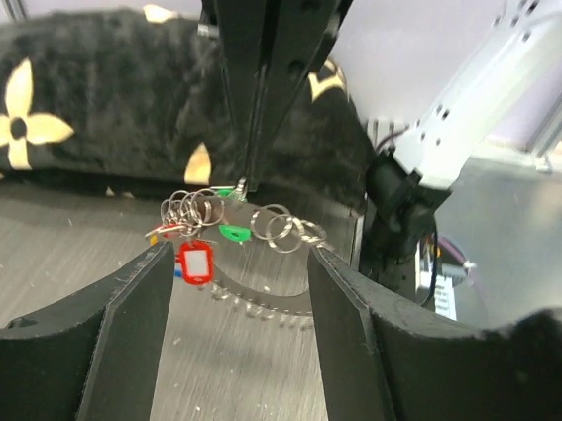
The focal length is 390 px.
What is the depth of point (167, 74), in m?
0.474
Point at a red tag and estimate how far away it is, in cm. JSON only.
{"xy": [195, 254], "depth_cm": 22.9}
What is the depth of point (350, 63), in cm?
68.6
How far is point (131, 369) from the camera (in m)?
0.092
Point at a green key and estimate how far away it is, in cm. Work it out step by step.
Position in the image: (237, 234)
Endpoints: (219, 230), (250, 236)
Span in the image = √((250 - 219)² + (236 - 230)²) = 32 px
True span ≈ 2.0 cm
Distance = focal length · true span / span in the image = 390 · 2.0 / 32 = 24.4 cm
